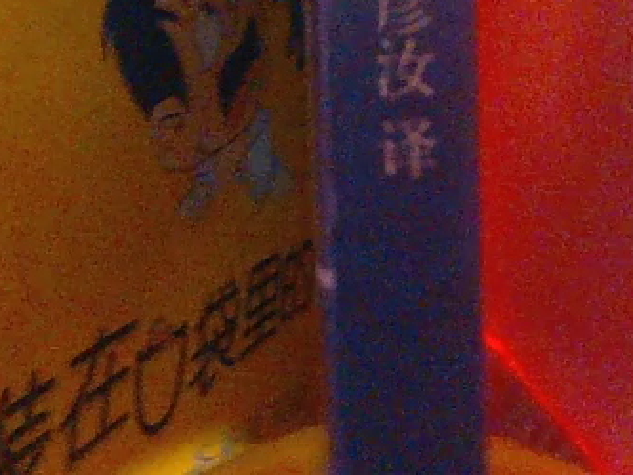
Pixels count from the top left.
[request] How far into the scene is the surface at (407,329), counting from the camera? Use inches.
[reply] 2.1in.
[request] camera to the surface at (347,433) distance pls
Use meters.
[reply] 0.055m.
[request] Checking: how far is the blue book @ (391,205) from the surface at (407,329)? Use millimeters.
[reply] 9mm.
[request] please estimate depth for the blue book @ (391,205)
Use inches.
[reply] 2.1in.
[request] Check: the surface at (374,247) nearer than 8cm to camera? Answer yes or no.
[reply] Yes.
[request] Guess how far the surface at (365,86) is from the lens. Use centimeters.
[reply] 5.3cm.
